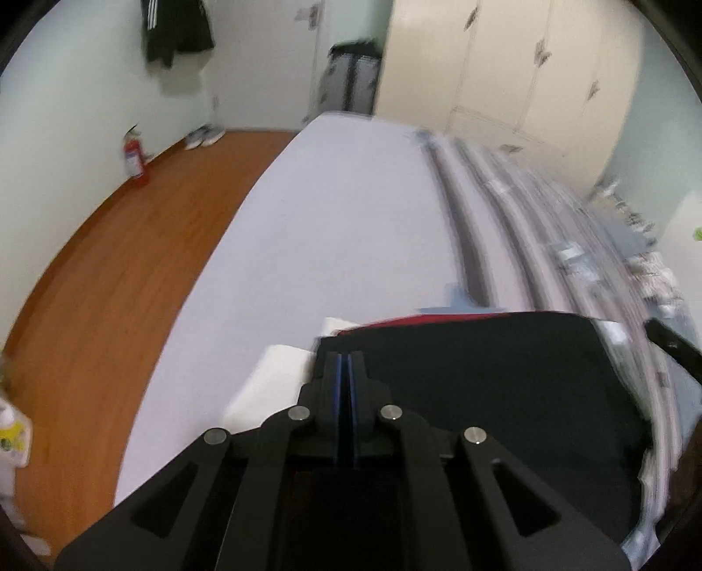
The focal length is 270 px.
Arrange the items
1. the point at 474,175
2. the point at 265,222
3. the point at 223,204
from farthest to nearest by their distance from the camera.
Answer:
the point at 223,204
the point at 474,175
the point at 265,222

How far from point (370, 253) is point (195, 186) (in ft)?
4.43

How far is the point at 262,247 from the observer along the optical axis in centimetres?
30.5

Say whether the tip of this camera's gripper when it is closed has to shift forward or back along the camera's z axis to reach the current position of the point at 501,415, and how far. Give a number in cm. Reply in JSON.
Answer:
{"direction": "back", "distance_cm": 2.2}

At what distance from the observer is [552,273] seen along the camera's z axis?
14.06 inches

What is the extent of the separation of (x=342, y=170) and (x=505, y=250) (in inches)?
12.27

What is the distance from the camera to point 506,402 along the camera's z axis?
11.2 centimetres

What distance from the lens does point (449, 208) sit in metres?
0.42

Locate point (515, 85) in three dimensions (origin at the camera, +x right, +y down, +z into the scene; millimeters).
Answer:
(901, -1066, 900)

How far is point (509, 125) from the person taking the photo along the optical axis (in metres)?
1.09

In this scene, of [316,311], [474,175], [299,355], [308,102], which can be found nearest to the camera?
[299,355]

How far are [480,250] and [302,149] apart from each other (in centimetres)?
39.0

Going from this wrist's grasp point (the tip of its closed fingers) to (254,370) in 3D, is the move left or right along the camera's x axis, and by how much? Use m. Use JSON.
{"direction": "left", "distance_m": 0.075}

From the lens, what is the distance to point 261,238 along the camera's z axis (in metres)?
0.32

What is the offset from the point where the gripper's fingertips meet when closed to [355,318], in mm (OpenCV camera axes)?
(10, -5, 130)

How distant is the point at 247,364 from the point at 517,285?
1.152ft

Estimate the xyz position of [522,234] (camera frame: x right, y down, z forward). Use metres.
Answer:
(0.326, -0.098, 0.412)

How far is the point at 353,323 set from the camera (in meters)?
0.26

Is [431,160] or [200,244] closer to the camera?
[431,160]

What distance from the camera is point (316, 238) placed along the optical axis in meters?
0.33

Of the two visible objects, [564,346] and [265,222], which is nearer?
[564,346]

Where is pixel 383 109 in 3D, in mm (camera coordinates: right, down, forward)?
(197, -924, 1169)

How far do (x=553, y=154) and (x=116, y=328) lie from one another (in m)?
2.33

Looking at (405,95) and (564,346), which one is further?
(405,95)

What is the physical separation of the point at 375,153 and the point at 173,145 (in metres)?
1.75

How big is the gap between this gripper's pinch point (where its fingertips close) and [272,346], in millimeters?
112

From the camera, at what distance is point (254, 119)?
1.75 metres
